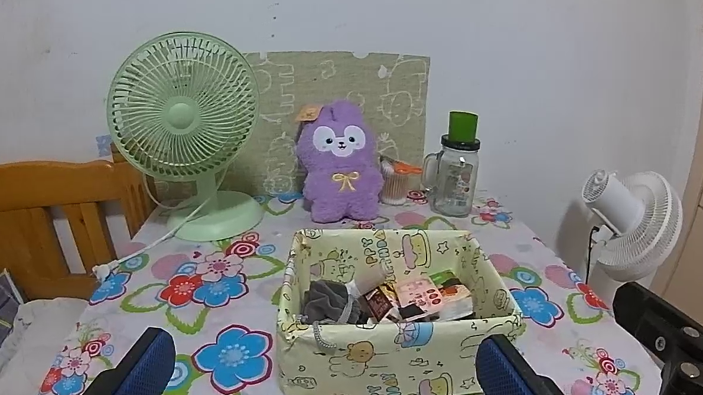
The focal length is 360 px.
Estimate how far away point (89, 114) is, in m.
0.615
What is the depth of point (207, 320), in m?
0.398
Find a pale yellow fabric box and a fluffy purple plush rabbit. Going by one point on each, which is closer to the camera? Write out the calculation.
Pale yellow fabric box: pixel (326, 362), depth ≈ 25.9 cm
Fluffy purple plush rabbit: pixel (337, 154), depth ≈ 60.0 cm
Compare the depths: 25.9 < 60.0
Closer: pale yellow fabric box
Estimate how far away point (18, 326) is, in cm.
51.9
